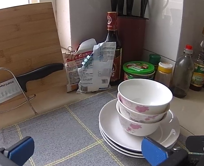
(1) Which is the closer of the two, the point at (24, 144) or the knife at pixel (10, 90)?
Solution: The point at (24, 144).
(2) Tell me how far into the scene the point at (72, 162) sits, measured from the camera. I need it in centimetres.
Solution: 28.9 cm.
(3) Let me know whether the point at (133, 120) is farther from the camera than 20 cm. True or false?
Solution: True.
(4) How far away does the point at (166, 46) sit from the point where this was shot in centimetres?
Solution: 52.8 cm.
